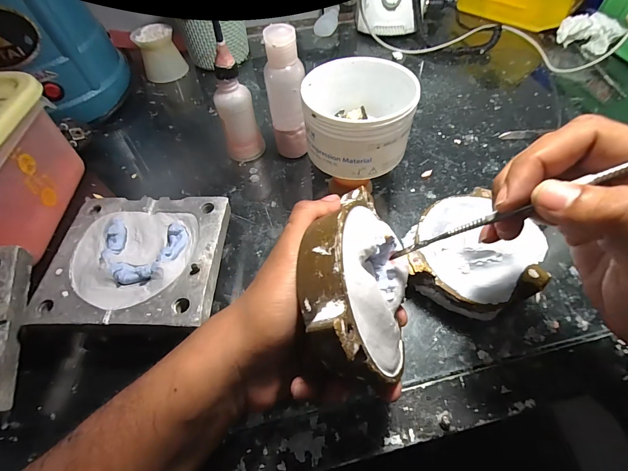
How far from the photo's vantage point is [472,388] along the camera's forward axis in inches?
8.70

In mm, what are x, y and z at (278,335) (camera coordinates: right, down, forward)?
(-17, 50, 155)

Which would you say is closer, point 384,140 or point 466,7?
point 384,140

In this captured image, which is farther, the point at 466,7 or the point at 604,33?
the point at 466,7

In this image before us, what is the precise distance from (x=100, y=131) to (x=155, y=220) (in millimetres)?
205

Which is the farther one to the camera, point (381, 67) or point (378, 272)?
point (381, 67)

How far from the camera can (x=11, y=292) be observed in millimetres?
221

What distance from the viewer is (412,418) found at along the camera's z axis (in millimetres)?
212

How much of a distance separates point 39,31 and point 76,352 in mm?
328

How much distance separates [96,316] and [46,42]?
0.314m

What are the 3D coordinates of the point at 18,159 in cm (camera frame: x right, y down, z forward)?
(-24.5, -6.3, 26.0)

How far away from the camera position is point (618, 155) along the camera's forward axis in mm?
131

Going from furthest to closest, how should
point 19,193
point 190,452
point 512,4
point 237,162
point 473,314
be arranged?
1. point 512,4
2. point 237,162
3. point 19,193
4. point 473,314
5. point 190,452

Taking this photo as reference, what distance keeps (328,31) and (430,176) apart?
1.098 ft

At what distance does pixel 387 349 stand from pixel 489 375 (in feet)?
0.380

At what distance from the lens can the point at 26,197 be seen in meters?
0.265

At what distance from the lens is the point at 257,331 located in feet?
0.503

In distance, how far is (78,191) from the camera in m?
0.334

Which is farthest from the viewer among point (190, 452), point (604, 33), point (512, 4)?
point (512, 4)

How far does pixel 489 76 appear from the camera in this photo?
43.7cm

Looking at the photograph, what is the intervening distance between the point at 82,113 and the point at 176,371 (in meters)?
0.358

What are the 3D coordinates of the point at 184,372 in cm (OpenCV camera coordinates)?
(-6.2, 6.5, 14.9)

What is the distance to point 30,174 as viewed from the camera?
27.1 centimetres
